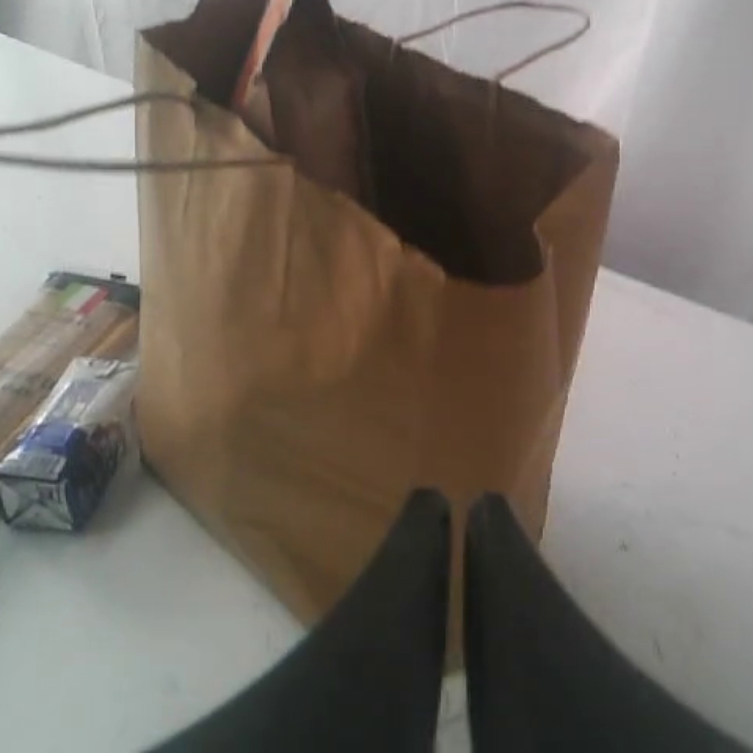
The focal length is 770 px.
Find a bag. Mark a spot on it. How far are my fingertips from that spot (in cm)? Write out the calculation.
Where the fingertips would meet: pixel (457, 547), depth ≈ 12.0 cm
Bag: pixel (345, 353), depth ≈ 27.7 cm
Ahead = object depth − fingertip depth = 27.7 − 12.0 = 15.7 cm
Right of the fingertips ≈ -4.1 cm
Down from the fingertips ≈ -2.8 cm
Total distance = √(ahead² + right² + down²) = √(15.7² + (-4.1)² + (-2.8)²) = 16.5 cm
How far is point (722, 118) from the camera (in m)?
0.704
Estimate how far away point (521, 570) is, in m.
0.092
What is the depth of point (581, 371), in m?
0.598
